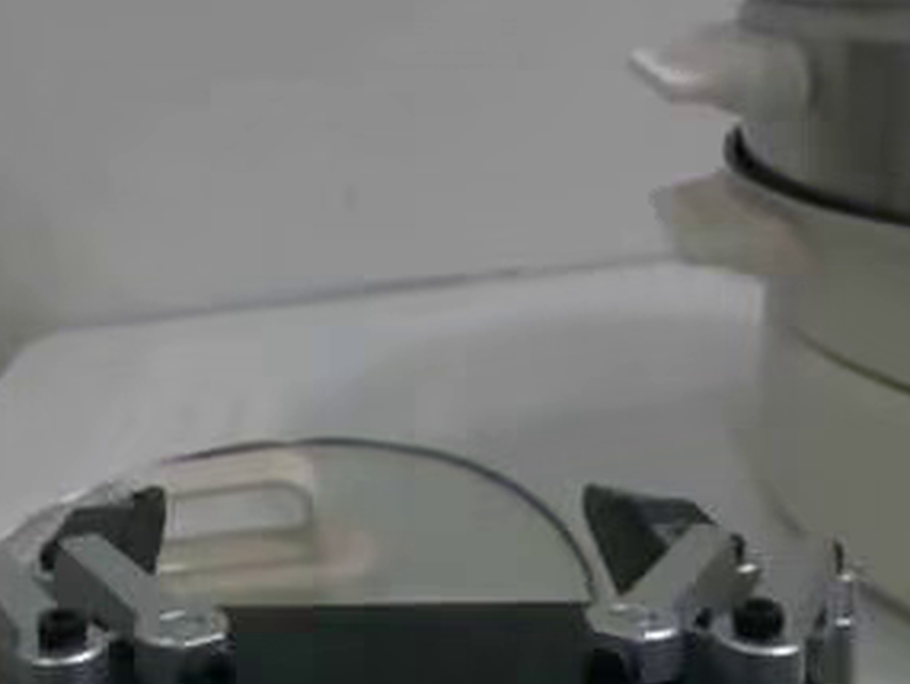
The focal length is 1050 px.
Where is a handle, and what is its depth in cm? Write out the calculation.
Position in the image: (735, 71)
Opposite edges: (654, 51), (810, 86)
Size in the image = √((810 − 654)² + (86 − 51)²) = 160 px
True size ≈ 5.7 cm
Distance from the camera = focal length × true size / size in the image = 1050 × 5.7 / 160 = 37.4 cm
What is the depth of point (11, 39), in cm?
72.6
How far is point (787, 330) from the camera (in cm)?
38.1
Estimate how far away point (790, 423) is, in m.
0.390
